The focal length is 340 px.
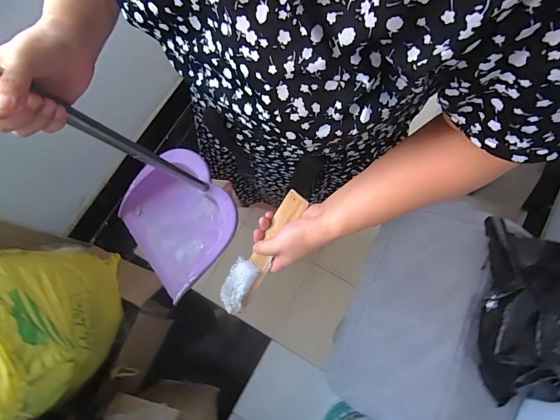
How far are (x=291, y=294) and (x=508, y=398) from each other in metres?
0.66

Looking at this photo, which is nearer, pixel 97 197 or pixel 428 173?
pixel 428 173

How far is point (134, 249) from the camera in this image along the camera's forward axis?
50.82 inches

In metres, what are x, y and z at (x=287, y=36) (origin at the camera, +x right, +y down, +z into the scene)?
(0.005, -0.119, 0.233)

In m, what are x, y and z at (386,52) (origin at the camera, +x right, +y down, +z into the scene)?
(0.067, -0.098, 0.213)

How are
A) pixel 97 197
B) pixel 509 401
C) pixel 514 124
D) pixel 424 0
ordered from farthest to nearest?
pixel 97 197 > pixel 509 401 > pixel 514 124 > pixel 424 0

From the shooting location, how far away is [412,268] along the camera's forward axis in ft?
2.98

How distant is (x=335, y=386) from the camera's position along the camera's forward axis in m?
0.86

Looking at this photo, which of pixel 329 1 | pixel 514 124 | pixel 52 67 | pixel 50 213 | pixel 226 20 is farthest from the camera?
pixel 50 213

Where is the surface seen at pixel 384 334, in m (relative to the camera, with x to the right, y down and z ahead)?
(0.263, 0.312, 0.854)

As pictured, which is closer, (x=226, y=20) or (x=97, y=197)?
(x=226, y=20)

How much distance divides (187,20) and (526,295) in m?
0.80

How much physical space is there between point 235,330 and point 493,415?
1487mm

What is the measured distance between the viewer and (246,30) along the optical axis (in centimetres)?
24.3

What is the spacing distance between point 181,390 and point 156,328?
27.3 centimetres

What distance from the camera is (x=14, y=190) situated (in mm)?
980

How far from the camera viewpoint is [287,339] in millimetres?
1149

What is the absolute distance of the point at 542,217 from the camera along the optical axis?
1.18 metres

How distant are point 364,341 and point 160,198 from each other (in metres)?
0.61

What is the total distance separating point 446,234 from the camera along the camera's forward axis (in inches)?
35.42

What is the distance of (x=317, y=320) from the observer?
1163mm

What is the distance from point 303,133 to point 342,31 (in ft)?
0.30
